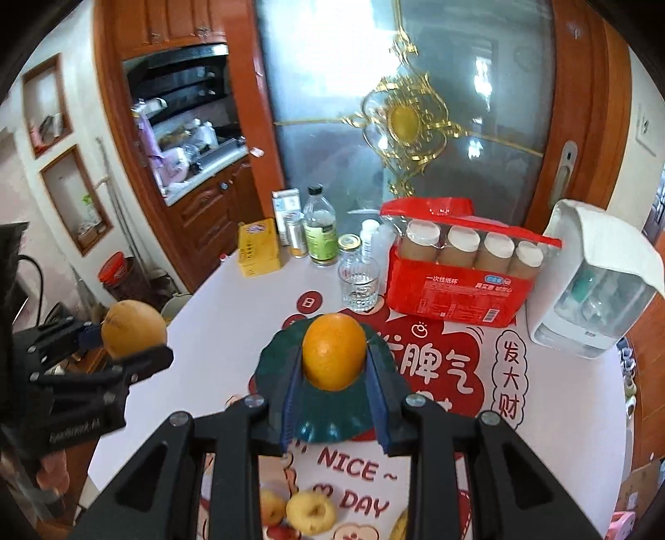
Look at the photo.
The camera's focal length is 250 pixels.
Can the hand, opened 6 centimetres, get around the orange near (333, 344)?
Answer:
Yes
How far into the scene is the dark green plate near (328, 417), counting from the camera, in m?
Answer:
It's roughly 0.367 metres from the lens.
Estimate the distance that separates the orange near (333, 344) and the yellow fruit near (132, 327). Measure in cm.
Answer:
Around 13.4 centimetres.
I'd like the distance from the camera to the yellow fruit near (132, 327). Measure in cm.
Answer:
The depth is 12.7 centimetres.
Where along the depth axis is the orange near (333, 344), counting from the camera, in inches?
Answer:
Close to 4.3 inches.
